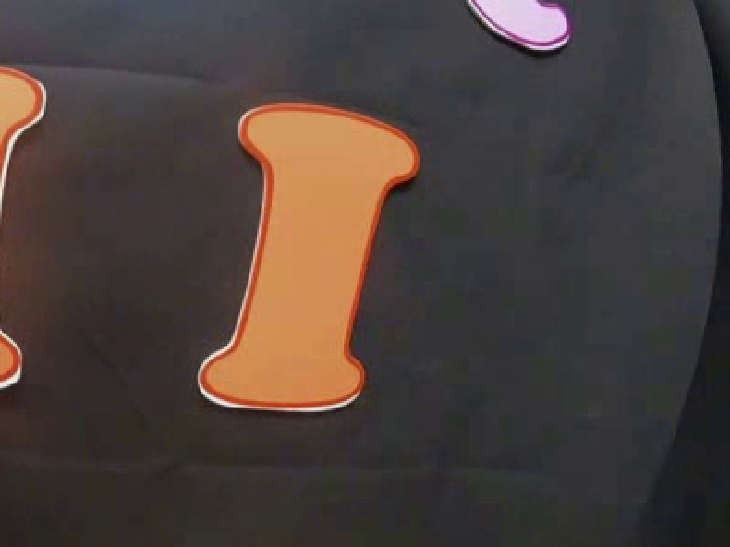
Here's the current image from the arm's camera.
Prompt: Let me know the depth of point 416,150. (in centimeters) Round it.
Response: It's roughly 56 cm from the lens.

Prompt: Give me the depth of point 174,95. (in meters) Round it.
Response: The depth is 0.45 m.

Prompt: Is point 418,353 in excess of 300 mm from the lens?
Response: yes

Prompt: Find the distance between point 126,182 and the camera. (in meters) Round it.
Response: 0.45 m, roughly.

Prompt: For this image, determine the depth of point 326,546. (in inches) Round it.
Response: 25 in.

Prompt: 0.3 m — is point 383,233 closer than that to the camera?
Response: no

